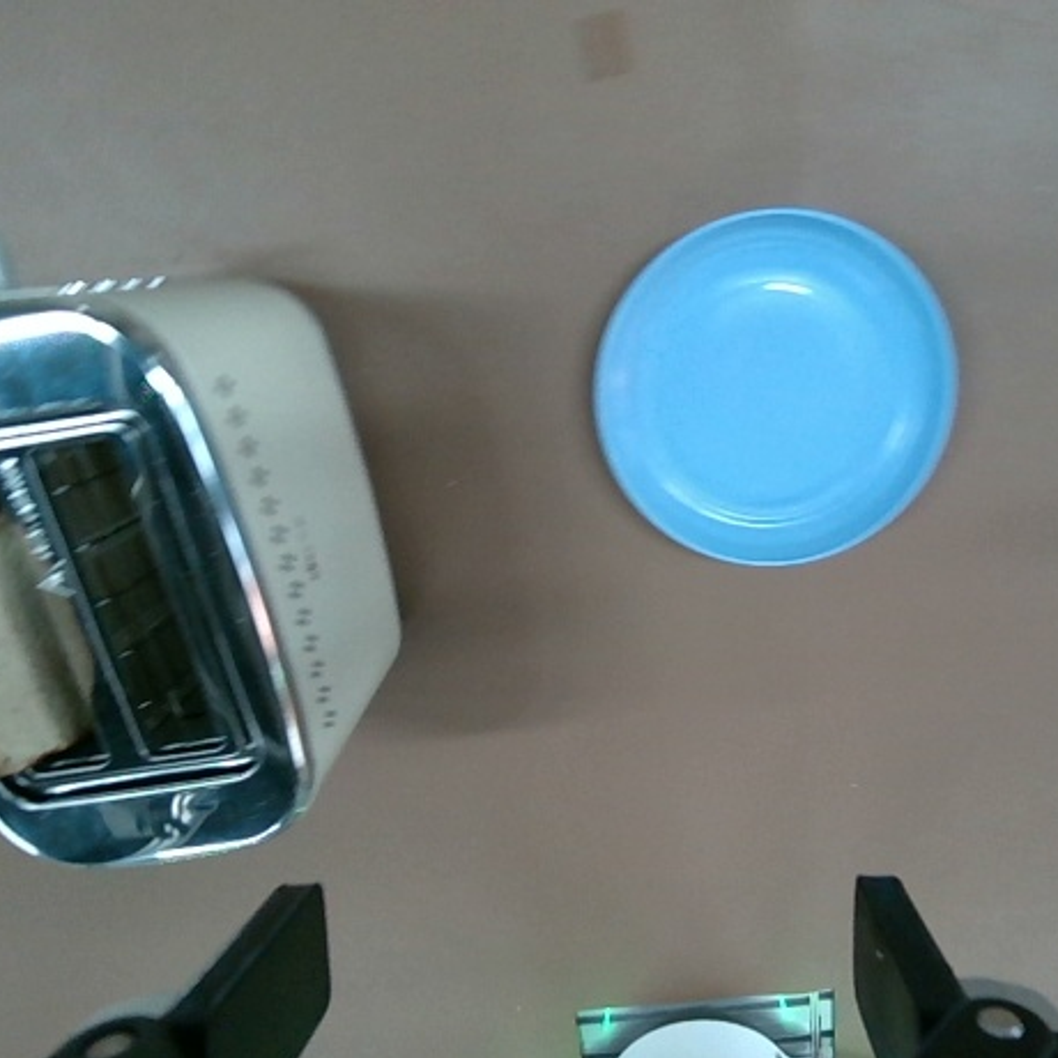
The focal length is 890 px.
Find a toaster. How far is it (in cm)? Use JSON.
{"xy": [157, 426], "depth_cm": 33.6}
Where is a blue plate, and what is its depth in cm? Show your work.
Location: (776, 369)
Opposite edges: (596, 387), (955, 387)
Apparent size = 955 - 596 = 359 px
Actual size ≈ 20.1 cm
Depth = focal length × actual size / apparent size = 890 × 20.1 / 359 = 49.8 cm
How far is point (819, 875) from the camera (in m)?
0.631
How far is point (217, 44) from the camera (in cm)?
45.4
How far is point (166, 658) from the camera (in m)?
0.382
